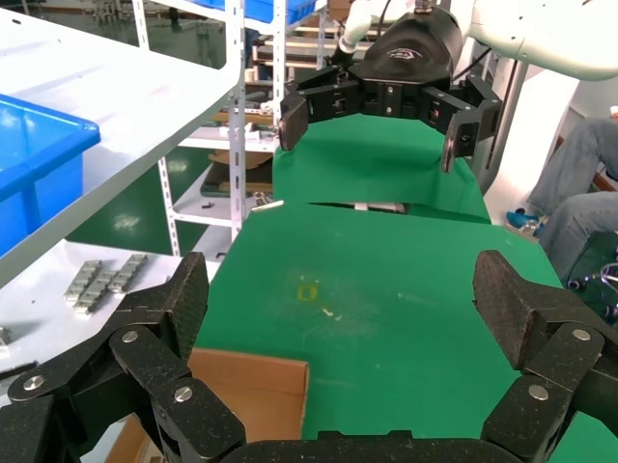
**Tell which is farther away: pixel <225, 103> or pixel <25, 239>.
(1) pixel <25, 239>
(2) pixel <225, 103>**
2

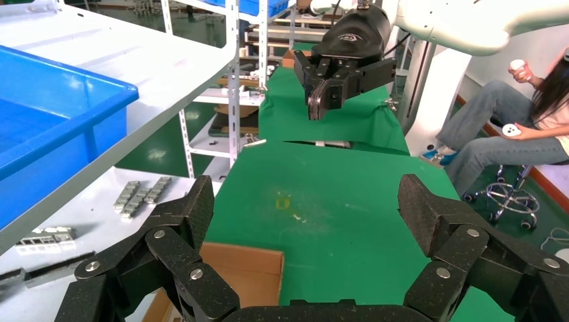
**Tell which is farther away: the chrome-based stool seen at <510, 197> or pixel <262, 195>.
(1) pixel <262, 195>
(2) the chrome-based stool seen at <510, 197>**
2

